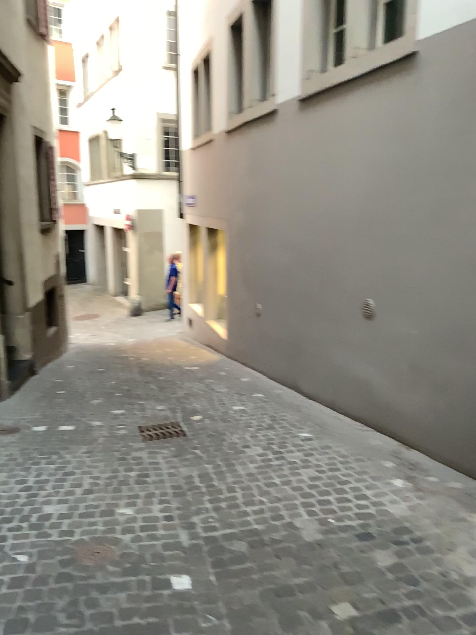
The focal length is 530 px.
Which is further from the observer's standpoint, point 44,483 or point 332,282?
point 332,282

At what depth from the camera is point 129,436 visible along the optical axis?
429cm

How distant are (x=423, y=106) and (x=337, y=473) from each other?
2.46 metres

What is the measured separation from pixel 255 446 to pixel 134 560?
165 cm

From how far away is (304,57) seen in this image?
497 cm

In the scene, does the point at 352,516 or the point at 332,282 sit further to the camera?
the point at 332,282

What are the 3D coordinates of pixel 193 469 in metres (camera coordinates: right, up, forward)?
(-0.29, -1.07, 3.59)

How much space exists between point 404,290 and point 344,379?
119cm

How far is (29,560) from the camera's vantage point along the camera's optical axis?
2451mm

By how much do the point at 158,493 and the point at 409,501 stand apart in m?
1.46

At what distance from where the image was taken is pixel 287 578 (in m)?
2.32

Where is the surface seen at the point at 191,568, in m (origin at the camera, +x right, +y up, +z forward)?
(-0.21, -1.17, 2.42)

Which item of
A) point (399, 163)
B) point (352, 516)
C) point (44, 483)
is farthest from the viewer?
point (399, 163)

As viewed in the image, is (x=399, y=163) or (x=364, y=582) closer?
(x=364, y=582)

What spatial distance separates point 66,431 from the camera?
14.4 feet

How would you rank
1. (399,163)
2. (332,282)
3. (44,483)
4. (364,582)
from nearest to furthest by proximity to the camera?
(364,582) → (44,483) → (399,163) → (332,282)

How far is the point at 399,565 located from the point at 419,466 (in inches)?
48.2

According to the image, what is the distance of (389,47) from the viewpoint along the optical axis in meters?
3.78

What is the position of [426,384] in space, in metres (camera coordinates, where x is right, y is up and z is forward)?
(1.30, -0.51, 3.64)

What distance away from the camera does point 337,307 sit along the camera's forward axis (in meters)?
4.75

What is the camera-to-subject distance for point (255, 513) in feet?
9.59

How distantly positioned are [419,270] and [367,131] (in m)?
1.24

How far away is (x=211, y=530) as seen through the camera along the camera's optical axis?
2.75 metres
